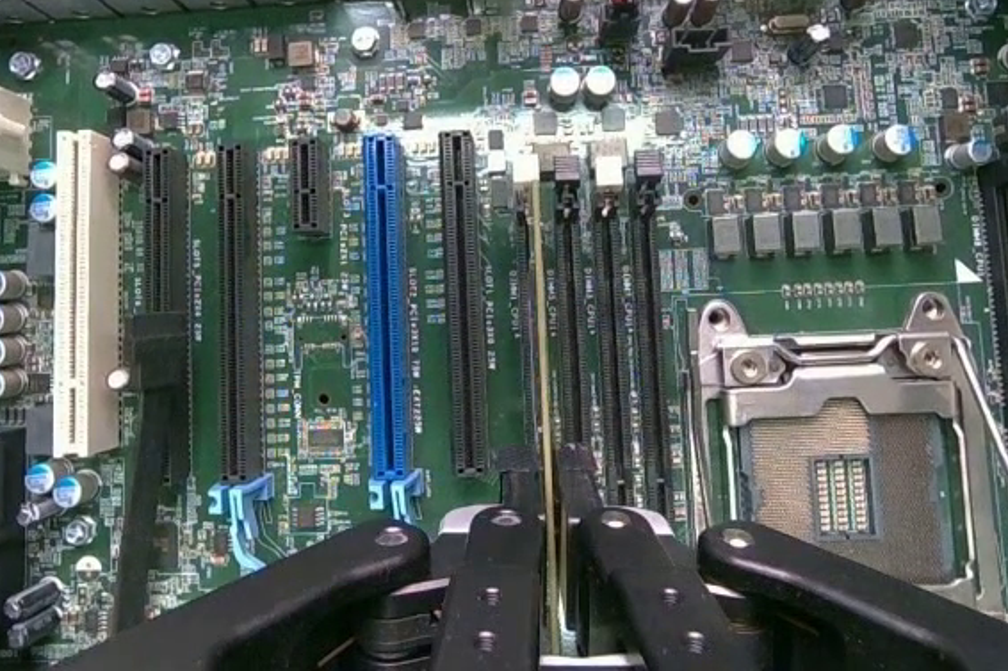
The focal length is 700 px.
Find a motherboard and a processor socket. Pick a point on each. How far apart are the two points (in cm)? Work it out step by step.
Motherboard: pixel (323, 388), depth ≈ 19.1 cm
Processor socket: pixel (843, 474), depth ≈ 18.1 cm
Offset across the image ≈ 13.9 cm
Depth offset = 19.1 - 18.1 = 1.0 cm
Distance = √(offset across the image² + depth offset²) = √(13.9² + 1.0²) = 13.9 cm
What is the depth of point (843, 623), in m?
0.085
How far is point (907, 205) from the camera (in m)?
0.187
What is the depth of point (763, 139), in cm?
19.2
